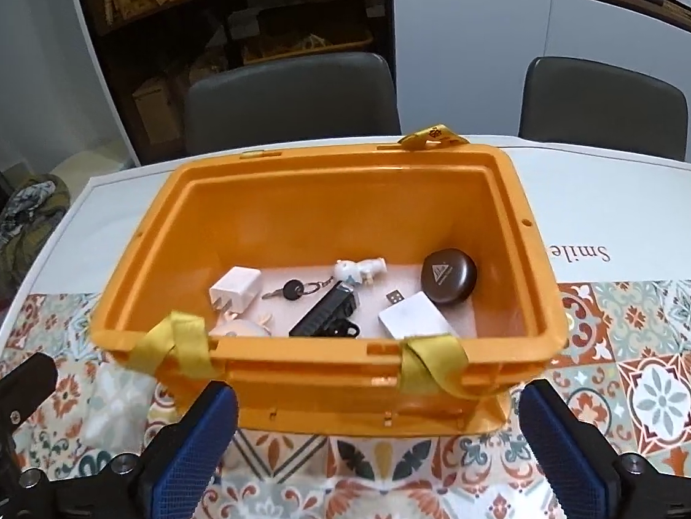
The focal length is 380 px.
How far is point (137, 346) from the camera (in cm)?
18.8
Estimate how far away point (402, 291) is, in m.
0.375
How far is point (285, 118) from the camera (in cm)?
59.9
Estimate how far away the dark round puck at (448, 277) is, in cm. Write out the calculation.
Physical size ≈ 5.3 cm
Edges: (445, 248), (452, 304)
Size in the image = sqrt((452 - 445)^2 + (304 - 248)^2) = 56 px
Distance from the camera = focal length * physical size / size in the image = 380 * 5.3 / 56 = 36.0 cm
